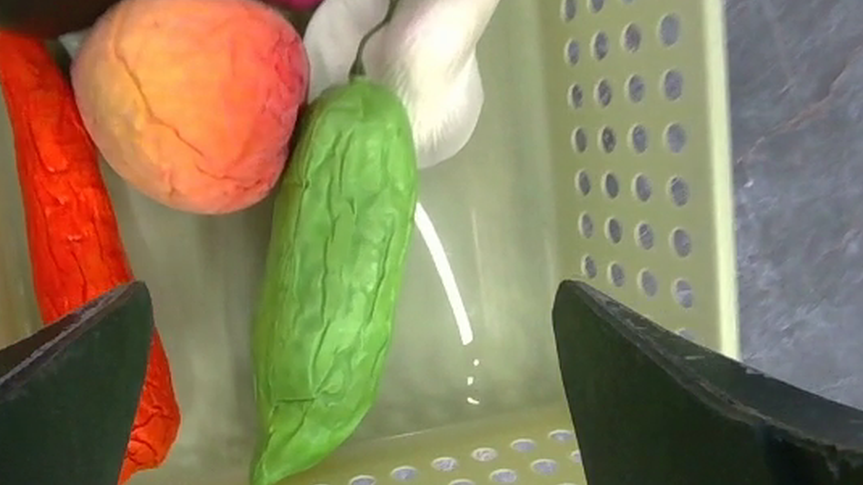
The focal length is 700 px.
Q: Which image direction, right or left, takes a centred tool away from the basket @ [579, 194]?
1. right 2. left
A: 2.
Q: Suppose a half-photo thumbnail must include the part of the basket @ [579, 194]. Which half, right or left, should it show?
1. right 2. left
A: 1.
